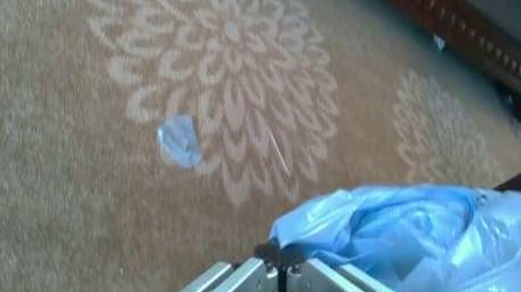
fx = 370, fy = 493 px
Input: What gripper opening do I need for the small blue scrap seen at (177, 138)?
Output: 4.6 cm.
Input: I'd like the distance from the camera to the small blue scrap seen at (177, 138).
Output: 46.9 cm.
